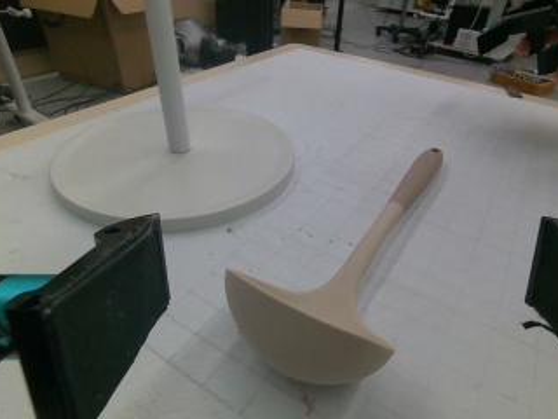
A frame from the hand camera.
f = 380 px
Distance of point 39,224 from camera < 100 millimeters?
No
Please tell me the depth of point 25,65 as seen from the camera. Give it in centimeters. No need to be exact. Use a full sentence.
Point 25,65 is at a depth of 231 centimeters.
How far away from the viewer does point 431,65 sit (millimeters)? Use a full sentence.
From the lens, point 431,65 is about 3089 millimeters away.
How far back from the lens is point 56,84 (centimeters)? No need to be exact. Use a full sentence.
The estimated depth of point 56,84 from the camera is 228 centimeters.
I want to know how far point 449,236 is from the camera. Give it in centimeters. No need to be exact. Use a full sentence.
Point 449,236 lies at roughly 28 centimeters from the camera.
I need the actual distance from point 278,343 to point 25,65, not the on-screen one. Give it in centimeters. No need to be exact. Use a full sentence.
Measured point to point, point 278,343 and point 25,65 are 275 centimeters apart.
